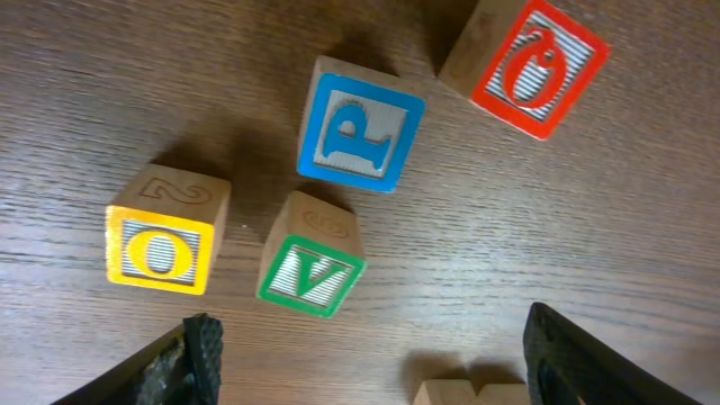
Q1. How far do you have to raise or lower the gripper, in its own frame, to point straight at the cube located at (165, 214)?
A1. 0.8 in up

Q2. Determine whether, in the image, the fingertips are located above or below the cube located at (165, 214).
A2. below

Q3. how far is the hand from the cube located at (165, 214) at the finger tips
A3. 2.6 in

